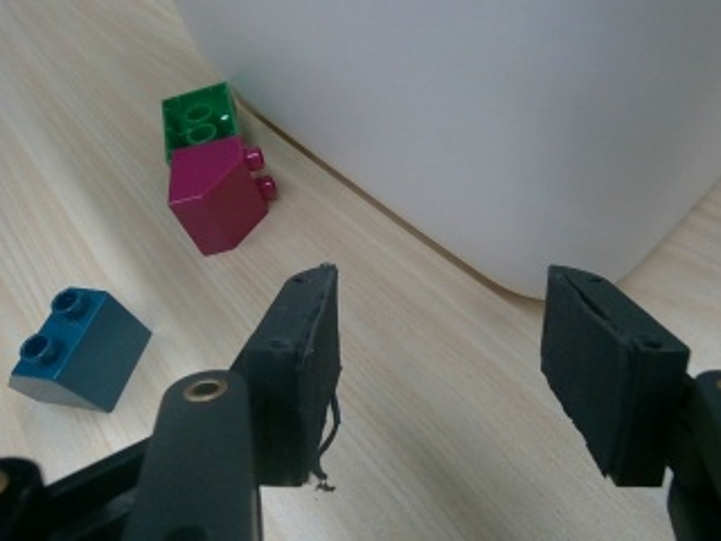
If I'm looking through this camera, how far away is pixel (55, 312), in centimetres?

16.0

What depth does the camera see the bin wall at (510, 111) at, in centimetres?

10.7

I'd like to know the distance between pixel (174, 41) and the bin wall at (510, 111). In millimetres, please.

282

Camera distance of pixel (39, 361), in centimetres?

15.2

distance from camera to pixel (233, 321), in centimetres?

18.7

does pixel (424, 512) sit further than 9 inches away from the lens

No.

